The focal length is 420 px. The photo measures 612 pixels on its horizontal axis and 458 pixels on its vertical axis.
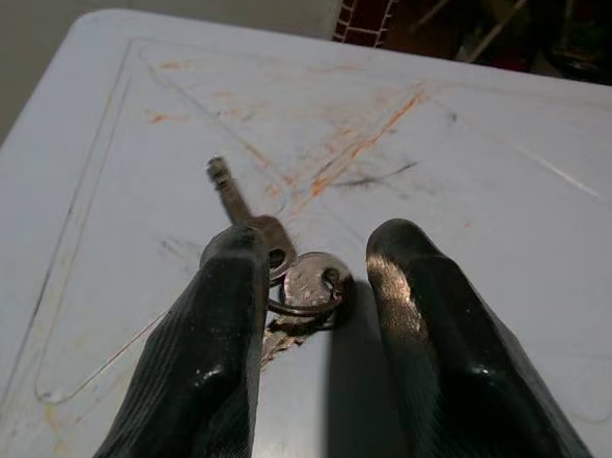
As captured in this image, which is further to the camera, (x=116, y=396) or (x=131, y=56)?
(x=131, y=56)

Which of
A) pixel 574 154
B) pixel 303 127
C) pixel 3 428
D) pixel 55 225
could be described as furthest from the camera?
pixel 574 154

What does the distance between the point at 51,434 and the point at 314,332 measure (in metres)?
0.059

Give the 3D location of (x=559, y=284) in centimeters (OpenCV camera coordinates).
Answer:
(8.0, 1.8, 13.5)

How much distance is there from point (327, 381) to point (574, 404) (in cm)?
6.4

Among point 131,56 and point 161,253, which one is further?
point 131,56

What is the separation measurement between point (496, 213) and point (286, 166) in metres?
0.077

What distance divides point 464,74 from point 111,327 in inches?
8.33

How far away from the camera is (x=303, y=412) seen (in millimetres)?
91

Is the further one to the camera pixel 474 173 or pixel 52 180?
pixel 474 173

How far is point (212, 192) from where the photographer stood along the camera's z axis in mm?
130

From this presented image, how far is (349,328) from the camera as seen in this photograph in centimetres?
10.8

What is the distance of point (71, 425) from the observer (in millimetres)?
81

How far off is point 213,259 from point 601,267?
0.132 metres

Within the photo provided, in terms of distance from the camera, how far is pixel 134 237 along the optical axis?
112 mm

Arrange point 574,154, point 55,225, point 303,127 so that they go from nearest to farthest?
point 55,225
point 303,127
point 574,154

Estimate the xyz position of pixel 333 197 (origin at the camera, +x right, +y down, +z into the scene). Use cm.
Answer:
(0.9, -1.1, 14.0)

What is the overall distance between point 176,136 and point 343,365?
94 millimetres

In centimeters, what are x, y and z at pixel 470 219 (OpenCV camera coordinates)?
(5.7, -0.4, 14.7)

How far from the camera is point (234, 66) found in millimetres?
181

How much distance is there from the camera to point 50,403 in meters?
0.083

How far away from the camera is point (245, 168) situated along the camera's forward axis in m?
0.140

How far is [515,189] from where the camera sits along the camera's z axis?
6.50 inches
